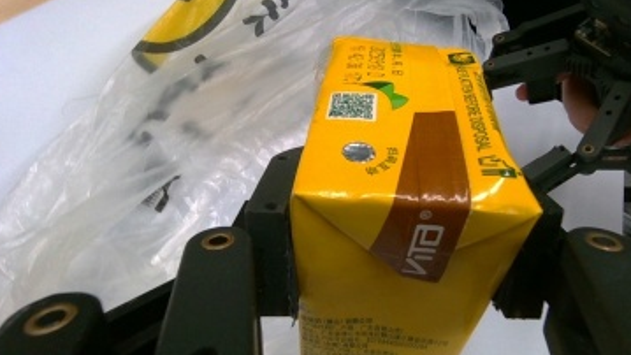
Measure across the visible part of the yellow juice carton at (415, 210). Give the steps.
Actual span ≈ 4.6 cm
Edges: (290, 210), (540, 210)
Apparent span = 540 - 290 = 250 px
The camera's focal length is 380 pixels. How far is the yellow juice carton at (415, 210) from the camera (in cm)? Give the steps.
Depth = focal length · actual span / apparent span = 380 · 4.6 / 250 = 7.0 cm
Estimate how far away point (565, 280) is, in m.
0.072
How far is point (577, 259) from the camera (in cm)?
6.6
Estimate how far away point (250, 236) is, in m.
0.077
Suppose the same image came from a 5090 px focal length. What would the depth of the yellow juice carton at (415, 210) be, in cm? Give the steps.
Depth = focal length · actual span / apparent span = 5090 · 4.6 / 250 = 93.7 cm
